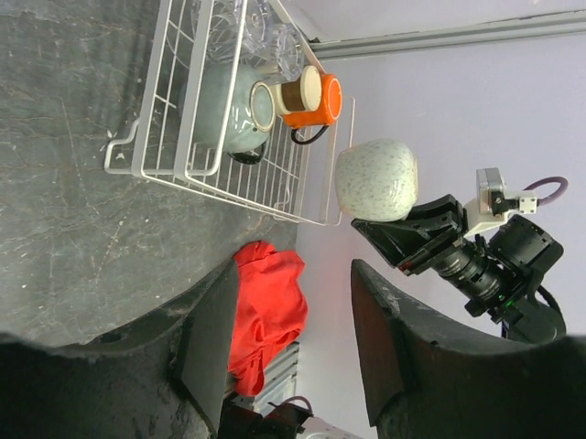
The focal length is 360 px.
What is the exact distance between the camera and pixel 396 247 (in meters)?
0.449

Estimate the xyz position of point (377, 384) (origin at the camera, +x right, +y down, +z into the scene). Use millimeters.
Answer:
(22, 47, 100)

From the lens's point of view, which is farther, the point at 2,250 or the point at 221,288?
the point at 2,250

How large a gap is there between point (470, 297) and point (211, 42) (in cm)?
43.2

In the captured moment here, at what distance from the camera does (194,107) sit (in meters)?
0.326

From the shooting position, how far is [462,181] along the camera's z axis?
0.756m

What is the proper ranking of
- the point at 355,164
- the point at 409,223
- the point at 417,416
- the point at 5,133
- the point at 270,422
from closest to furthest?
1. the point at 417,416
2. the point at 5,133
3. the point at 355,164
4. the point at 409,223
5. the point at 270,422

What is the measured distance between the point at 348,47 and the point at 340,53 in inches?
0.96

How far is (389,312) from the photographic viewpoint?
3.59 inches

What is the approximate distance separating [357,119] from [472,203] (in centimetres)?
49.4

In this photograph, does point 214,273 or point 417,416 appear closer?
point 417,416

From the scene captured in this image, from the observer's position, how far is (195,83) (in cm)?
33.0

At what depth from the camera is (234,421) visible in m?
0.566

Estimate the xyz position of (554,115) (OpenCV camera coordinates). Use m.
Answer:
(0.501, -0.203, 0.692)

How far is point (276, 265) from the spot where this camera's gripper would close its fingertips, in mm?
556

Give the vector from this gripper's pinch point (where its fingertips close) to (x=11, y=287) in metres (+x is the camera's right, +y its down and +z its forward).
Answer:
(-0.238, 0.038, 0.147)

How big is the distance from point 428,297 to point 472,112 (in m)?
0.405

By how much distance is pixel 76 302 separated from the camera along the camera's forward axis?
13.76 inches

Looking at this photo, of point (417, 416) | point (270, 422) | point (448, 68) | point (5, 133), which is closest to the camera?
point (417, 416)

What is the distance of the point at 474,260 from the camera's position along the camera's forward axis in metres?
0.431

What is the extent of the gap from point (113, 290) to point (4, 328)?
0.105 m

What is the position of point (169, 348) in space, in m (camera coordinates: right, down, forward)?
(-0.024, 0.025, 0.067)

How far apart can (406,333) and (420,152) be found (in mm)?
778

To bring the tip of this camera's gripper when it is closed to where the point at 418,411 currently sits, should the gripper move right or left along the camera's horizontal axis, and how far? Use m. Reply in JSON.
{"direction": "right", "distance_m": 0.026}

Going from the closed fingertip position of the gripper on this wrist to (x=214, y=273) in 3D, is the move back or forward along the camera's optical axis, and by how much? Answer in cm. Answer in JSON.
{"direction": "back", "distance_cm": 2.4}

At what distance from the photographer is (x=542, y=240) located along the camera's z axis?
16.73 inches

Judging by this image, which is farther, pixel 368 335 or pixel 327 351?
pixel 327 351
